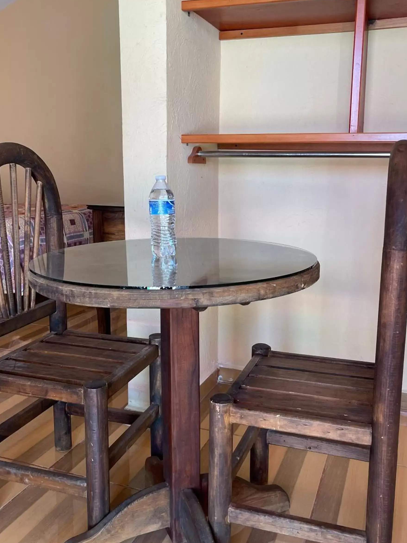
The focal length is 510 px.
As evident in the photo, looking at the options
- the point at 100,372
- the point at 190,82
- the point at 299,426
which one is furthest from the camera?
the point at 190,82

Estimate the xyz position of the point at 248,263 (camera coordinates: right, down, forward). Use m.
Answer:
(0.11, -0.02, 1.30)

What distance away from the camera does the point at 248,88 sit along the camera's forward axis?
7.54 feet

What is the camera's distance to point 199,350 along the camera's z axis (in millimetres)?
1735

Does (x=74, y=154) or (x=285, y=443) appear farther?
(x=74, y=154)

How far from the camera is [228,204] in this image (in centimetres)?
242

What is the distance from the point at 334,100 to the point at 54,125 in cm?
354

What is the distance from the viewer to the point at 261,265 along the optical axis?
1.27m

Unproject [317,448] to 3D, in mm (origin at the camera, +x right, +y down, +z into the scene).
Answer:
(312, 483, 1410)

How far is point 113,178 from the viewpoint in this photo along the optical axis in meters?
4.85

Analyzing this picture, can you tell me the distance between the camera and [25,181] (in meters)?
1.57

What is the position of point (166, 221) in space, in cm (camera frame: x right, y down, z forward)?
(-11, -15, 148)

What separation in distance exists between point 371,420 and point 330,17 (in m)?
1.61

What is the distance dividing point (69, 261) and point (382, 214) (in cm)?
140

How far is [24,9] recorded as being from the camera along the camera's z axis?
16.1 ft

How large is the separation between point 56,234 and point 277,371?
90cm

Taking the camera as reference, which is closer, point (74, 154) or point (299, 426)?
point (299, 426)

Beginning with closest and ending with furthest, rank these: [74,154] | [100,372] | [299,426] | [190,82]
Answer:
[299,426], [100,372], [190,82], [74,154]

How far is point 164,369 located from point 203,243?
0.45 meters

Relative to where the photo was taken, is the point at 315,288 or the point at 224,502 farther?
the point at 315,288

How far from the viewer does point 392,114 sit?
81.7 inches

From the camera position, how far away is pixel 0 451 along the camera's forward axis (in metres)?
1.95

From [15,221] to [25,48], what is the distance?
4.14m
